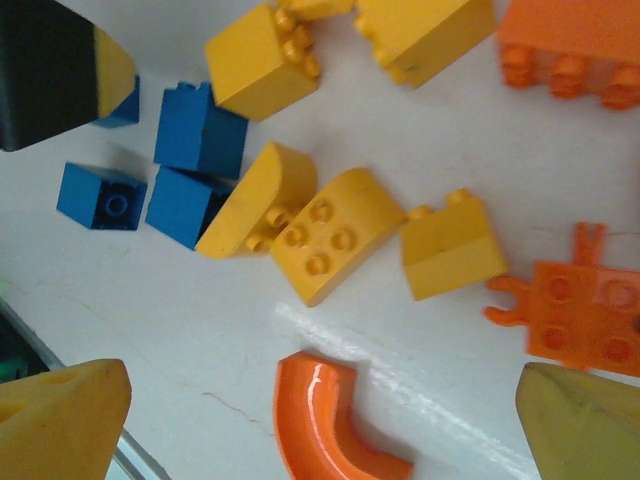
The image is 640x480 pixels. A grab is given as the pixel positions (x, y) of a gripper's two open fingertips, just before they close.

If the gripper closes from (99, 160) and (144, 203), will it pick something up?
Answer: Yes

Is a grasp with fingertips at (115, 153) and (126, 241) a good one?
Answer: Yes

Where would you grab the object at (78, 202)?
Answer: [[108, 240], [125, 155]]

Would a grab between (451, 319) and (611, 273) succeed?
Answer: No

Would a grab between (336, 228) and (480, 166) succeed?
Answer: No

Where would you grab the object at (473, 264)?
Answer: [[389, 264], [526, 212]]

